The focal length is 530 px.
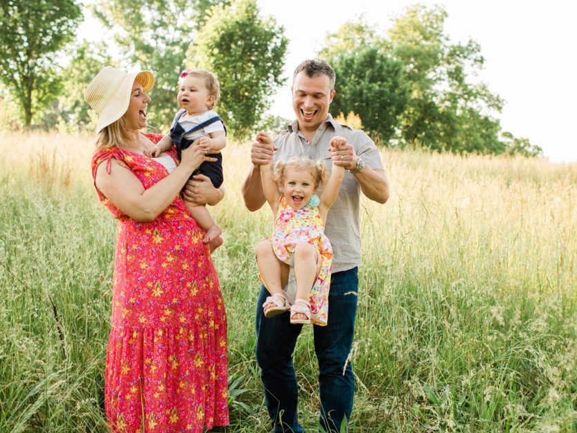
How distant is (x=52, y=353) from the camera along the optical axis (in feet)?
10.1

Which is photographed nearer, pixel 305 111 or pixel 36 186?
pixel 305 111

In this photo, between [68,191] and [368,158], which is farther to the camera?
[68,191]

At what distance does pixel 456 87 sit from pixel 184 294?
3461 centimetres

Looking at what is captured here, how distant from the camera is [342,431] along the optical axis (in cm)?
260

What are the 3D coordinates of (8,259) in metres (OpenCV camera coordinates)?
(-2.37, 0.36, 4.78)

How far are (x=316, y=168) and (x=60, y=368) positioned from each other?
5.59ft

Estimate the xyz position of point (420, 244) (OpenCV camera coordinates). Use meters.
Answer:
(1.13, 0.24, 4.48)

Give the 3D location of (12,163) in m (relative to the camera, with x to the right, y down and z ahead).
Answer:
(-4.62, -0.89, 9.41)

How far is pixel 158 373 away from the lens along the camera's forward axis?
2.53 meters

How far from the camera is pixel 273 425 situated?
9.78ft

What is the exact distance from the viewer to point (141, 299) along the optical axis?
2536mm

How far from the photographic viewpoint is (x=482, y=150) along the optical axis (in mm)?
32150

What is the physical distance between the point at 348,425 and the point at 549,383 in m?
1.31

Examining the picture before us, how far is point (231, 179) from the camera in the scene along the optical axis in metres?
7.97

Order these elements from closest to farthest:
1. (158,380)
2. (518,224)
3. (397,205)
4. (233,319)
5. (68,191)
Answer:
(158,380) → (233,319) → (518,224) → (397,205) → (68,191)

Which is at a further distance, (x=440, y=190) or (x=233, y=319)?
(x=440, y=190)

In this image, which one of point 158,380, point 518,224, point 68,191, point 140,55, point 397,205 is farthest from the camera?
point 140,55

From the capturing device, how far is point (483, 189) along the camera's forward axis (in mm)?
6273

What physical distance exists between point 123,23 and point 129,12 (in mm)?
798

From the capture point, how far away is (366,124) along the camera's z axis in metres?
24.6

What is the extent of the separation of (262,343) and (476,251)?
2.23 meters

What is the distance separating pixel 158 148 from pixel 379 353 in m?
1.92
